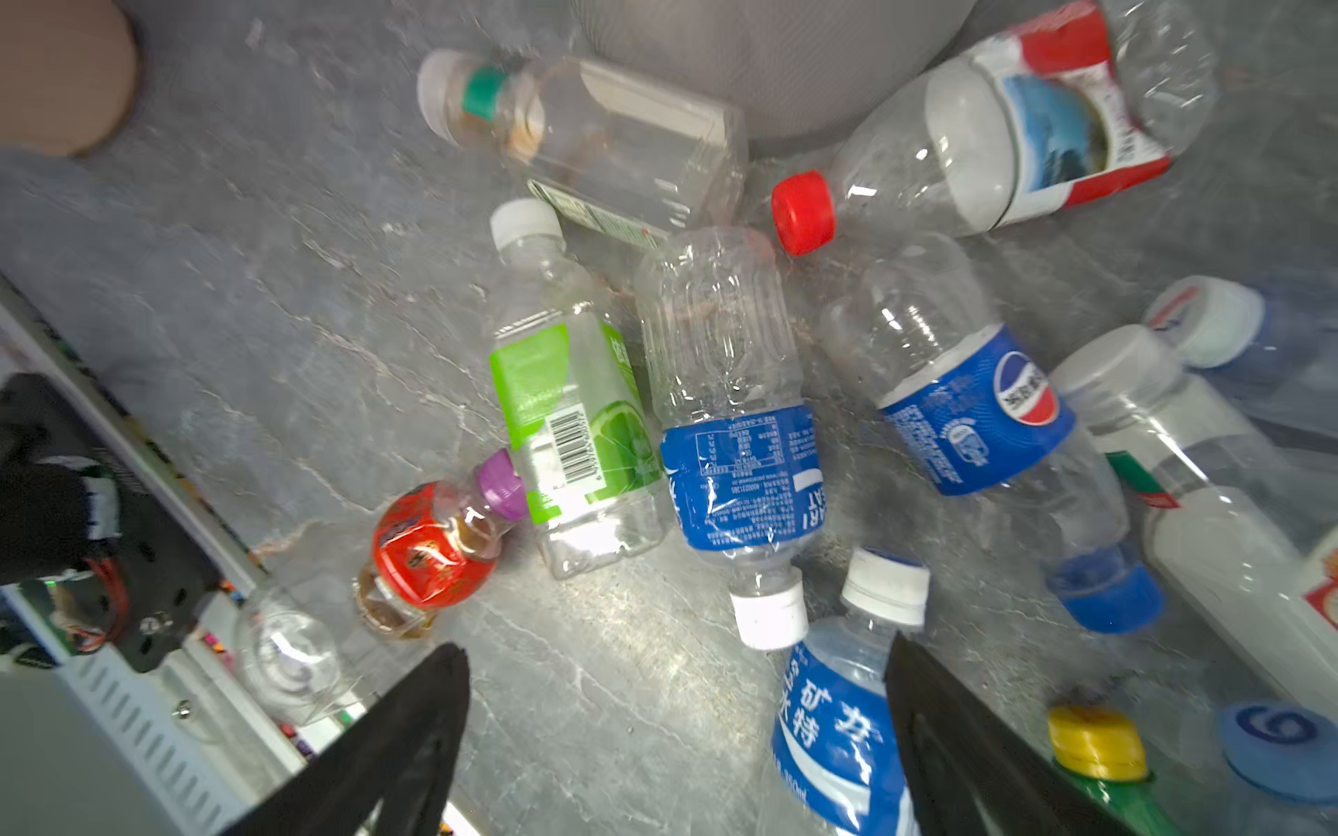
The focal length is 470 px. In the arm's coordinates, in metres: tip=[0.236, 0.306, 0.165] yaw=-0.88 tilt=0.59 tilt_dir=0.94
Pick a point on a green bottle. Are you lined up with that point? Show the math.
Green bottle: at (1094, 736)
Where the gripper would land: (708, 560)
Gap right in the image: about 0.150 m
Gap up in the image: about -0.065 m
Image right, in the arm's axes = (cos(yaw), sin(yaw)) = (cos(-0.88), sin(-0.88)) = (0.637, -0.771)
Image up, in the arm's axes = (-sin(yaw), cos(yaw)) = (0.771, 0.637)
Move = gap right * image right + gap up * image up = 0.150 * (0.637, -0.771) + (-0.065) * (0.771, 0.637) = (0.045, -0.157) m
New position = tip + move = (0.236, 0.306) + (0.045, -0.157) = (0.281, 0.149) m
Length of the move = sqrt(0.045^2 + (-0.157)^2) = 0.163 m
Lined up (within 0.02 m)? 0.163 >= 0.02, so no
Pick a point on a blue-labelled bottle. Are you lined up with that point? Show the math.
Blue-labelled bottle: at (727, 375)
Where the gripper would land: (708, 560)
Gap right in the image: about 0.008 m
Gap up in the image: about 0.070 m
Image right, in the arm's axes = (cos(yaw), sin(yaw)) = (cos(-0.88), sin(-0.88)) = (0.637, -0.771)
Image up, in the arm's axes = (-sin(yaw), cos(yaw)) = (0.771, 0.637)
Move = gap right * image right + gap up * image up = 0.008 * (0.637, -0.771) + 0.070 * (0.771, 0.637) = (0.059, 0.038) m
New position = tip + move = (0.236, 0.306) + (0.059, 0.038) = (0.295, 0.344) m
Length of the move = sqrt(0.059^2 + 0.038^2) = 0.070 m
Lined up (within 0.02 m)? 0.070 >= 0.02, so no
